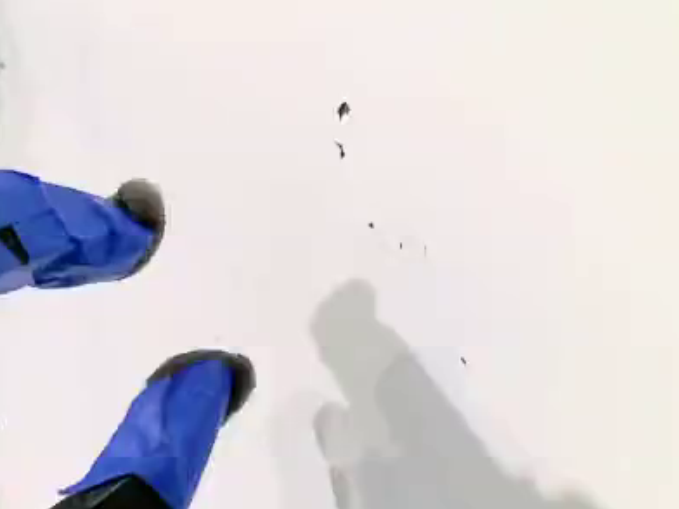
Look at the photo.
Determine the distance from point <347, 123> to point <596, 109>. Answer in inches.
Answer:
2.1 in
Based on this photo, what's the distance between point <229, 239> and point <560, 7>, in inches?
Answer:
3.6 in
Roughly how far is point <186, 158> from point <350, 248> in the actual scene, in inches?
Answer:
3.0 in
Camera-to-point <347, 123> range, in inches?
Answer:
6.2 in
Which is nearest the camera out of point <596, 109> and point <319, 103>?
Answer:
point <596, 109>
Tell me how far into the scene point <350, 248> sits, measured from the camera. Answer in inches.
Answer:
6.0 in
